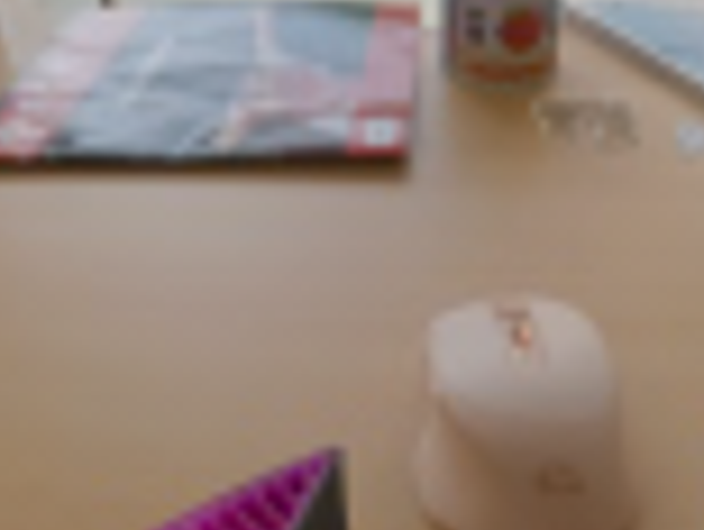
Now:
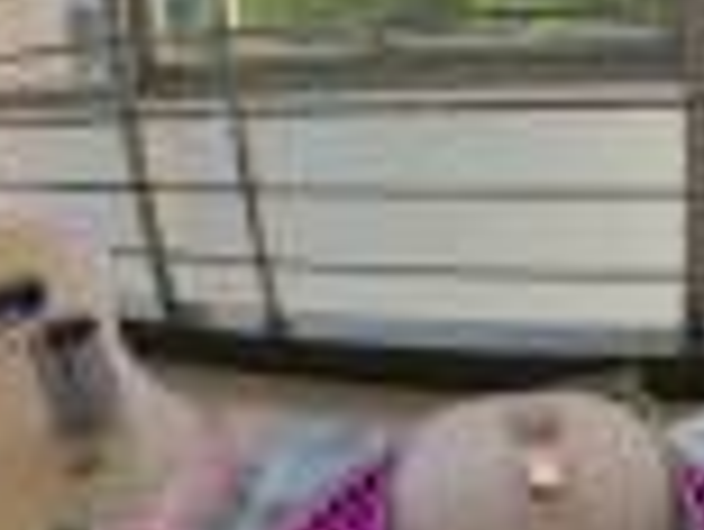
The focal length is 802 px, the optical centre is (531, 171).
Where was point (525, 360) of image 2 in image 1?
hidden
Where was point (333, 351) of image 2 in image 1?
hidden
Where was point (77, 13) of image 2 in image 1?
out of view
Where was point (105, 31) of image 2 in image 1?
out of view
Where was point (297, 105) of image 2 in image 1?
out of view
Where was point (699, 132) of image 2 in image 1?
out of view
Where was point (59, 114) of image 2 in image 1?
out of view
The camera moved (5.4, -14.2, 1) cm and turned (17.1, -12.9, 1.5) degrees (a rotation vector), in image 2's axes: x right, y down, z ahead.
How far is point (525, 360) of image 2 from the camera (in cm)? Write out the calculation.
Same point in image 1: hidden, so can't triangulate
Depth ≈ 188.0 cm
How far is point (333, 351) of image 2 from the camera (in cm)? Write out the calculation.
Same point in image 1: hidden, so can't triangulate
Depth ≈ 202.3 cm
